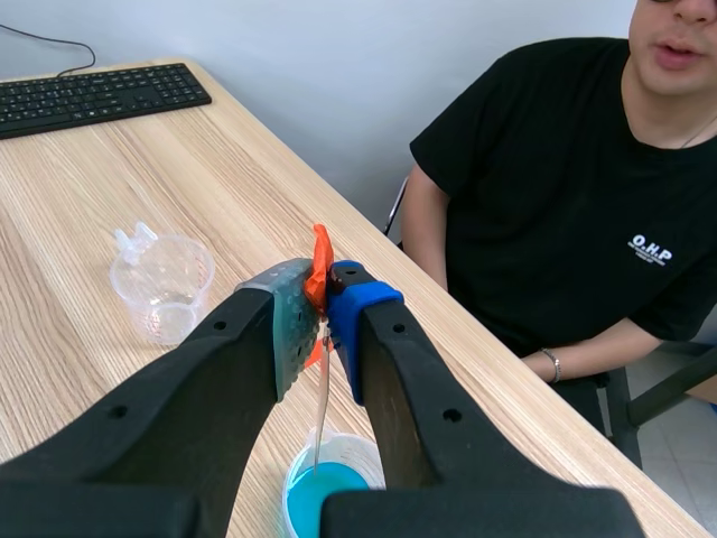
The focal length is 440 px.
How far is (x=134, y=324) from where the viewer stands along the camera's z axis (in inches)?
18.54

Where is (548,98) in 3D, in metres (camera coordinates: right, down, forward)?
(0.263, -0.242, 0.627)

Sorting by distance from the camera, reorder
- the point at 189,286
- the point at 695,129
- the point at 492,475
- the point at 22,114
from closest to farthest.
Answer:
the point at 492,475
the point at 189,286
the point at 695,129
the point at 22,114

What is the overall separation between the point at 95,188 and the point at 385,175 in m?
0.629

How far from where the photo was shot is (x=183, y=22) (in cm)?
80.0

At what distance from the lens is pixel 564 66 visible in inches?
24.30

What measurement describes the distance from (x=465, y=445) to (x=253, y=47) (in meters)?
0.919

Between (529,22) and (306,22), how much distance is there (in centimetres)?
40.9

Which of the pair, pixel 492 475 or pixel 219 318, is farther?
pixel 219 318

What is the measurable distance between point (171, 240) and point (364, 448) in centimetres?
28.0

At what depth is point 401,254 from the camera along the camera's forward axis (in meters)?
0.634

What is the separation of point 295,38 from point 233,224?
436 millimetres

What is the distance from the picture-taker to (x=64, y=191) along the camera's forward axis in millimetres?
567

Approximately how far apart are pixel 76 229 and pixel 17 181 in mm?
118

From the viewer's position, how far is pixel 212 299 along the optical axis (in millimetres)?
513

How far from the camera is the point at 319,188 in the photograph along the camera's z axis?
0.689 meters

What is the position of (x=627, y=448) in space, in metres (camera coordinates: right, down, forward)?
(0.739, 0.514, 1.220)

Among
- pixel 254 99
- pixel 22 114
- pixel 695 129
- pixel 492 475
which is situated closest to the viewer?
pixel 492 475

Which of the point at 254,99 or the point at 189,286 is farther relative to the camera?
the point at 254,99

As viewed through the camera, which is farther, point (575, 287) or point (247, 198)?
point (575, 287)

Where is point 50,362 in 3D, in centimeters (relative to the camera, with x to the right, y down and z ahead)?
(-30.9, 9.5, 42.5)

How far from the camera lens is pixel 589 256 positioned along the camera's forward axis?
65.7cm

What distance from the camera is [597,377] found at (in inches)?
30.25
